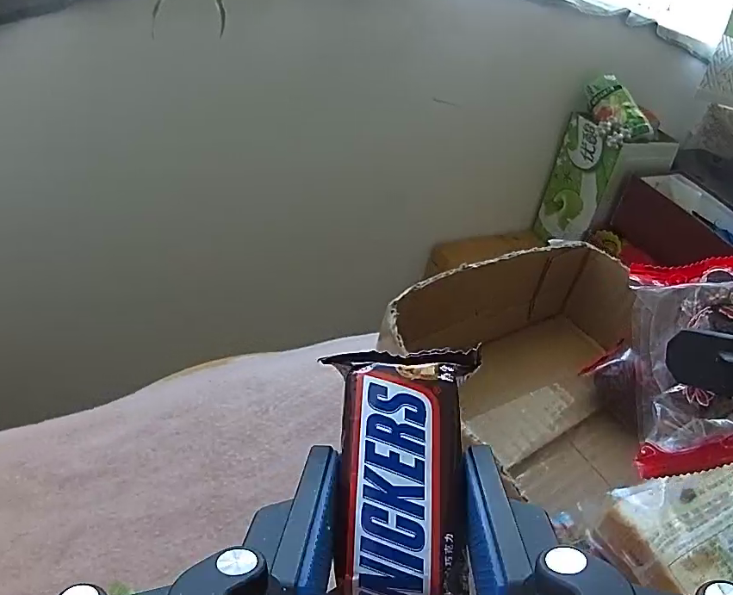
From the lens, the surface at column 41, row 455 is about 0.229 metres away.
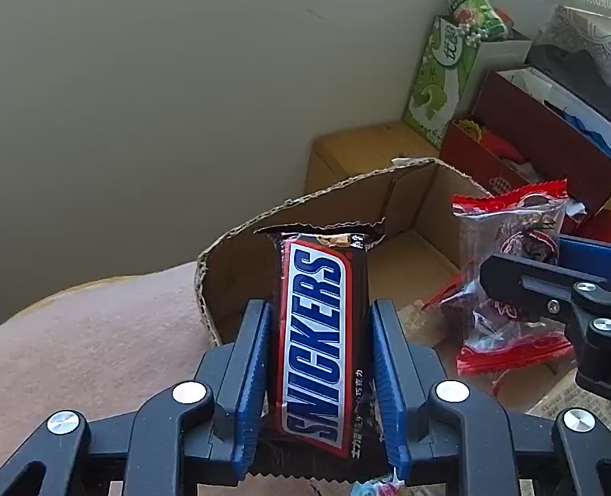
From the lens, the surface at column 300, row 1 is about 0.541 metres away.
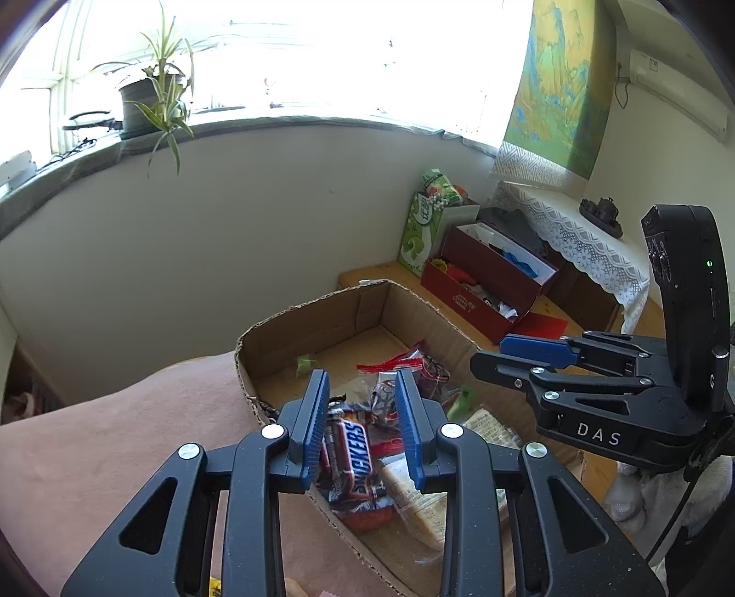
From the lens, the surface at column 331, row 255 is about 0.758 metres away.
